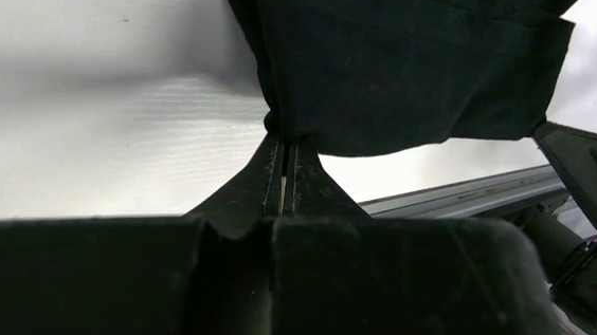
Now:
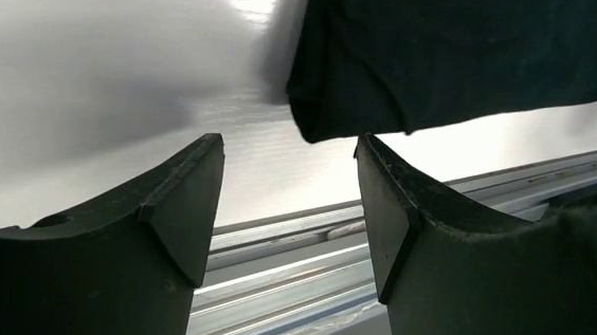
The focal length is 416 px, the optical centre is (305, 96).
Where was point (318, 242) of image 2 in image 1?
hidden
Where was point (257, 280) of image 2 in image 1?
hidden
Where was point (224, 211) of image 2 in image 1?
hidden
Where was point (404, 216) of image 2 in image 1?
on the gripper
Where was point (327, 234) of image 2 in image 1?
hidden
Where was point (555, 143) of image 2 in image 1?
[485, 160]
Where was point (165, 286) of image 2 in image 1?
on the gripper
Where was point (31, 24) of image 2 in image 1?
out of view
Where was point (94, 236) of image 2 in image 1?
on the gripper
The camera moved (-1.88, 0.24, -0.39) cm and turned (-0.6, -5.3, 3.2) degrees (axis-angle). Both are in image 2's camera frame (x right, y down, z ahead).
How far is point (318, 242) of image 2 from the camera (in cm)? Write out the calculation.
Same point in image 1: hidden, so can't triangulate
Depth by eye ≈ 23.9 cm
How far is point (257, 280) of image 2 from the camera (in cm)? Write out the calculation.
Same point in image 1: hidden, so can't triangulate
Depth by eye ≈ 22.1 cm
